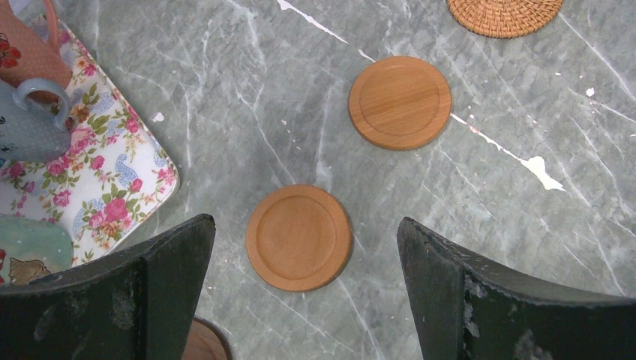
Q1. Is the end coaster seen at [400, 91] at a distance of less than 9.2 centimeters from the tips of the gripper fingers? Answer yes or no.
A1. no

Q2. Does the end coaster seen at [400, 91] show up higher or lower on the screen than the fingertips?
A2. higher

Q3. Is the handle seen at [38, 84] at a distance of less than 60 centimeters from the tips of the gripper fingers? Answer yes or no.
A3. yes

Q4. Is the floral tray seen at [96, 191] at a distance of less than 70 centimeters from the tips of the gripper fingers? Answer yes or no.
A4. yes

